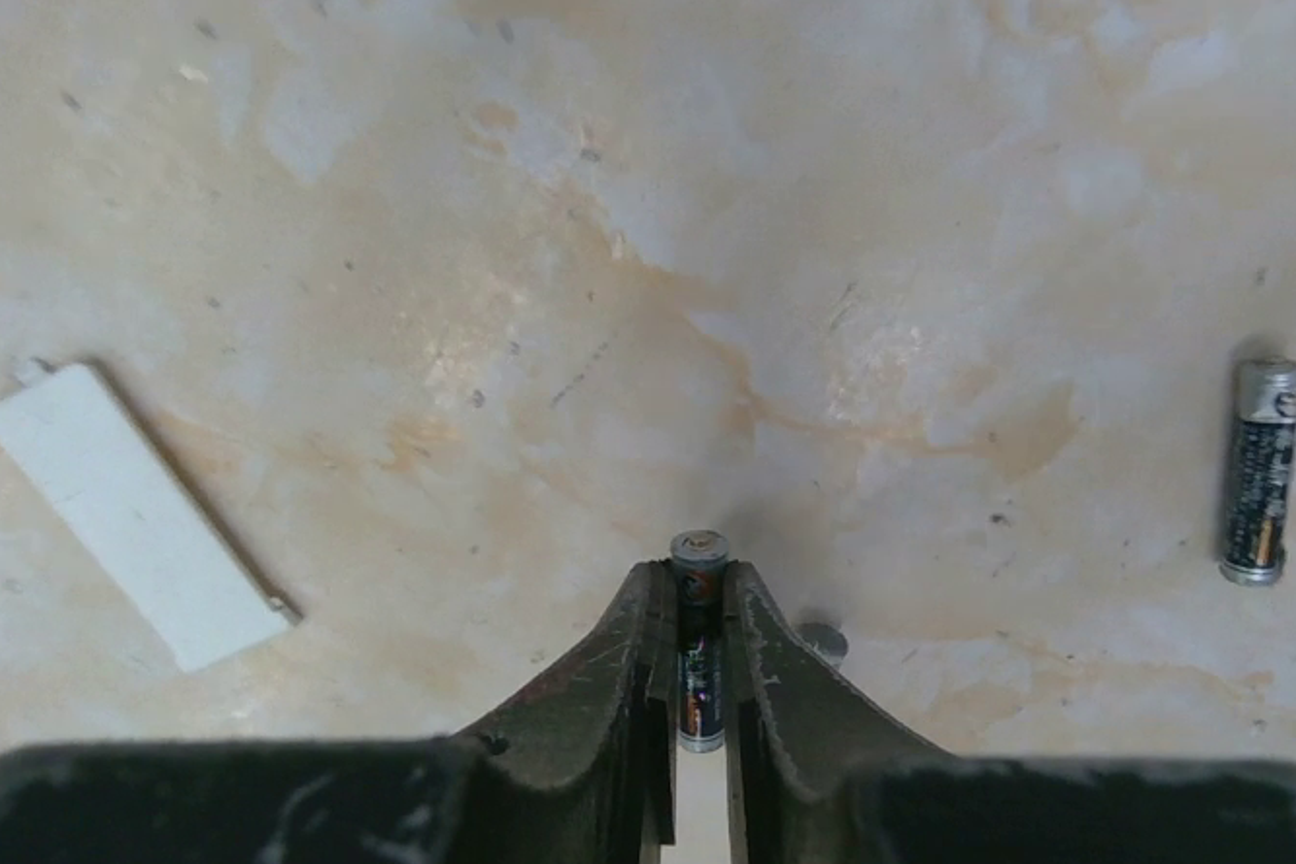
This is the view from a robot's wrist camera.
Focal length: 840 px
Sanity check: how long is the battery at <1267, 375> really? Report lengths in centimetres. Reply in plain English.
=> The estimate for the length of the battery at <1267, 375> is 4.3cm.
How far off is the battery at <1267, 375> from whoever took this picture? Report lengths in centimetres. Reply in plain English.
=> From where the picture was taken, the battery at <1267, 375> is about 14.5cm away.
